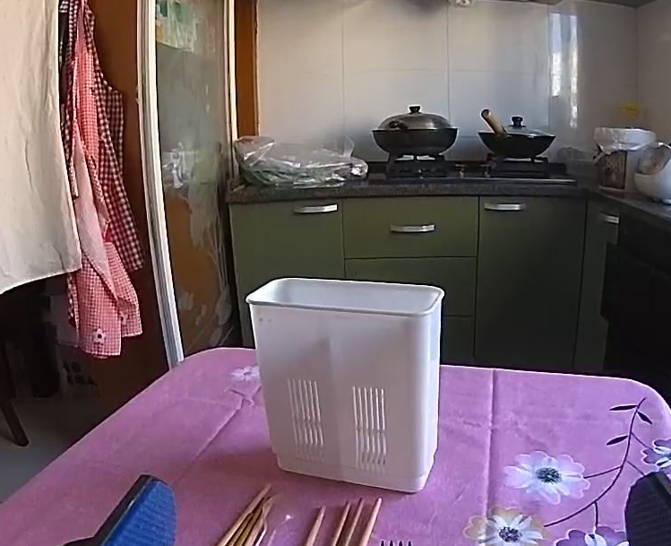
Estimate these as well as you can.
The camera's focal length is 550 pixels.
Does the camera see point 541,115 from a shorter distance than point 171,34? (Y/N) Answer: N
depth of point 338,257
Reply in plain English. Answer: The estimated depth of point 338,257 from the camera is 1.95 m.
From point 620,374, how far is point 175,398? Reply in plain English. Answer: The distance separating point 620,374 and point 175,398 is roughly 1.41 m.
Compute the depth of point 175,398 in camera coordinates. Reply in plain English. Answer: The distance from the camera to point 175,398 is 0.60 m.
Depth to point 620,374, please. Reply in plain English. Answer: The camera is separated from point 620,374 by 1.52 m.
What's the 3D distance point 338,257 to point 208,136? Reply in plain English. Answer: Measured in 3D, the distance from point 338,257 to point 208,136 is 0.62 m.
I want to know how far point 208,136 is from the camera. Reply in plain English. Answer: Along the camera's viewing axis, point 208,136 is 1.82 m out.
